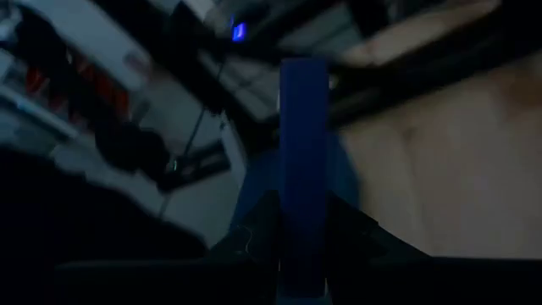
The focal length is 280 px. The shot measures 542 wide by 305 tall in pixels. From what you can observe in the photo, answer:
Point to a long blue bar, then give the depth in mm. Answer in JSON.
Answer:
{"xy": [302, 161], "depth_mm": 82}

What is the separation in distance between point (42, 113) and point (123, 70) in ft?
3.726

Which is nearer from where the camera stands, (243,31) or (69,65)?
(69,65)

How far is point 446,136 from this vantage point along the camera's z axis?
0.285 m

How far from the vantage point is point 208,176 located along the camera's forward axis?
0.517m

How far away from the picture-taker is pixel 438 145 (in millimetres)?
284

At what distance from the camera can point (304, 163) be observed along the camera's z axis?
0.269ft

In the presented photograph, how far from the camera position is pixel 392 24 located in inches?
17.65

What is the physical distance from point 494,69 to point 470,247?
0.200m

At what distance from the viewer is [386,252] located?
0.060m

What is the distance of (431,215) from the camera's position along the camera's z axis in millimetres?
249

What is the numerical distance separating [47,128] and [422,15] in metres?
4.264

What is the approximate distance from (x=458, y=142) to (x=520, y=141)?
0.151ft

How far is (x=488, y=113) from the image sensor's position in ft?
0.893

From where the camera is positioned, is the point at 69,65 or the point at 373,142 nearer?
the point at 373,142

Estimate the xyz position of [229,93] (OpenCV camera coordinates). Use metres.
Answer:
(-0.057, -0.080, 0.367)

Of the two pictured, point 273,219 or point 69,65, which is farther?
point 69,65

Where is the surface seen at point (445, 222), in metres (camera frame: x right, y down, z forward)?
(0.150, 0.060, 0.239)
